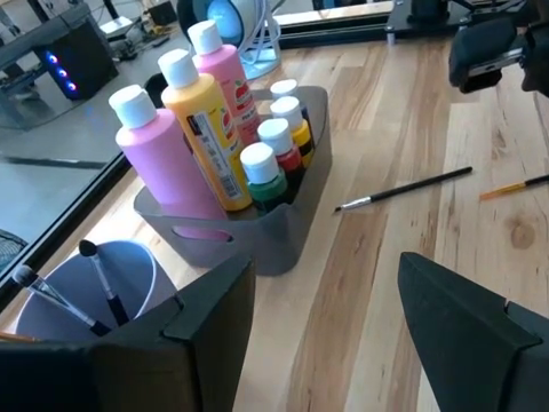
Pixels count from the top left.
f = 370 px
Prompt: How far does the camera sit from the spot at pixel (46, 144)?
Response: 113.0 inches from the camera.

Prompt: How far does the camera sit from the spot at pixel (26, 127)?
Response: 126.6 inches from the camera.

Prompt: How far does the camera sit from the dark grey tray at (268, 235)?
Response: 11.4 inches from the camera.

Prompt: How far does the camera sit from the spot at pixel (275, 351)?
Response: 11.0 inches from the camera.

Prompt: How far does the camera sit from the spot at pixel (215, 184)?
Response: 14.8 inches from the camera.

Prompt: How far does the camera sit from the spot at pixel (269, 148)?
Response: 11.4 inches from the camera.

